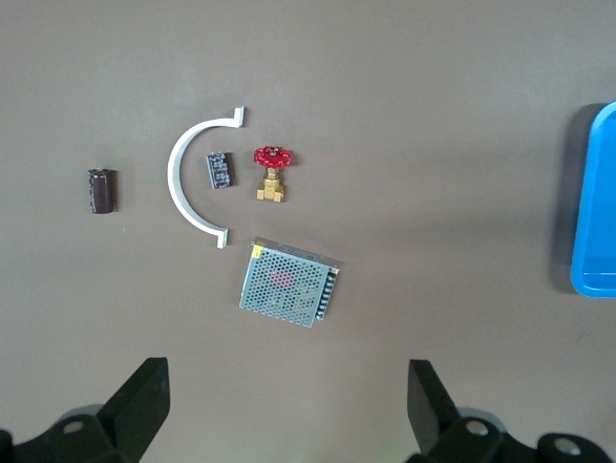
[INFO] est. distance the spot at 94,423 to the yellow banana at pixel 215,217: not in frame
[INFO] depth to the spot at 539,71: 51.7 cm
